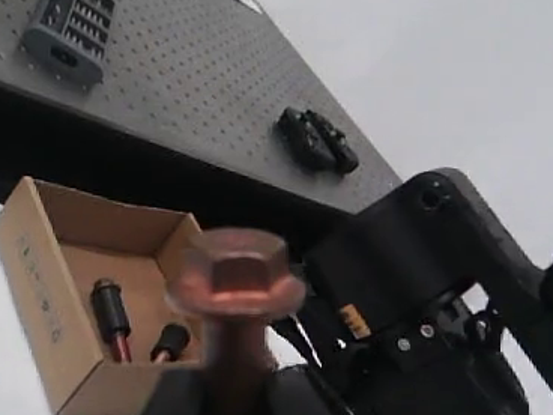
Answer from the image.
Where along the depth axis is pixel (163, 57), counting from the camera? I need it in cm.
76.5 cm
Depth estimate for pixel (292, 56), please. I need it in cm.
115.2 cm
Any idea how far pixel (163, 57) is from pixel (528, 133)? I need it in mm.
442 mm
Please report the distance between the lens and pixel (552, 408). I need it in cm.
81.6 cm
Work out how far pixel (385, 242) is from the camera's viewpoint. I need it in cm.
32.2 cm
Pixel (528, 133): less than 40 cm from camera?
no
